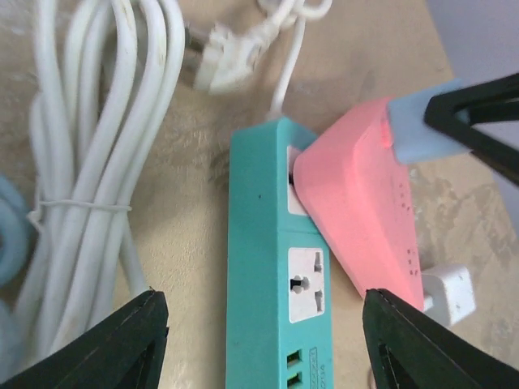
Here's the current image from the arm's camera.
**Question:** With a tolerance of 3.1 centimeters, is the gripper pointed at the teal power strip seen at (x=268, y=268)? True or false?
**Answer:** True

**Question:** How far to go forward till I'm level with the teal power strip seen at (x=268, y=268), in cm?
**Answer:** Approx. 4.0 centimeters

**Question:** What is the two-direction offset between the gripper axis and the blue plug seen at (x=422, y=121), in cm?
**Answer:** 9.3 centimeters to the right, then 3.1 centimeters up

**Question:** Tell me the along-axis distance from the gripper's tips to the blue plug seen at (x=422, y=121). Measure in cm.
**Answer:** Approx. 11.6 centimeters

